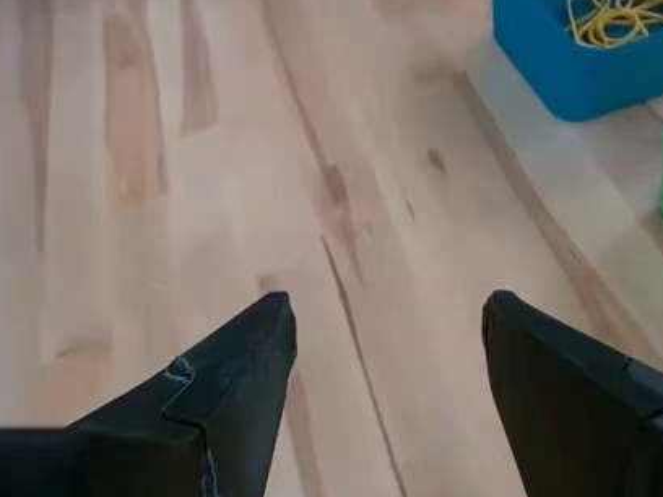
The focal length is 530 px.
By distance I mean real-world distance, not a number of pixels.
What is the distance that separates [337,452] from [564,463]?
19.7 centimetres

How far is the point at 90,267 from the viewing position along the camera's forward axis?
13.07 inches

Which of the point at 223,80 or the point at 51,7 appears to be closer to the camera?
the point at 223,80

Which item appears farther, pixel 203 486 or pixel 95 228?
pixel 95 228

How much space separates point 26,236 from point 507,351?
347 mm

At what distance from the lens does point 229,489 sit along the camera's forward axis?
0.067m

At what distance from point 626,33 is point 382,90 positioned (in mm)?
177

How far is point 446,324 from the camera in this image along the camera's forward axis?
0.923ft

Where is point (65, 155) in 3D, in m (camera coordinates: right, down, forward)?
(-0.192, -0.068, 0.383)

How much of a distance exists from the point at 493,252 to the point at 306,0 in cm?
27.3

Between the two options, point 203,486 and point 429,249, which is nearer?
point 203,486

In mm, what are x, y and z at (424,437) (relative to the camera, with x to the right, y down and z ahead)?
(45, 91, 256)

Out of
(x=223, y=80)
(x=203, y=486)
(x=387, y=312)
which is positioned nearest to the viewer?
(x=203, y=486)

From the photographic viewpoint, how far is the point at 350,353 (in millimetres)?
281

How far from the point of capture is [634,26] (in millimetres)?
356

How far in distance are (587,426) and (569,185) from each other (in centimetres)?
27.1

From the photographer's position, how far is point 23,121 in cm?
40.7

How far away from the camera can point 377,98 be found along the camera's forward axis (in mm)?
368

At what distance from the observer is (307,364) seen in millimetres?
282

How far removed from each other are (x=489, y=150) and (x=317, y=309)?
0.149 metres

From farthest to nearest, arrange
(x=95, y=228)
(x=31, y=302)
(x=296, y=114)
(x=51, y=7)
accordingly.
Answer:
1. (x=51, y=7)
2. (x=296, y=114)
3. (x=95, y=228)
4. (x=31, y=302)

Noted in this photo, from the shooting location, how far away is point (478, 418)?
0.256 m

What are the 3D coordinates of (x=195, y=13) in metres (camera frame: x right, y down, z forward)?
(-0.115, -0.200, 0.444)
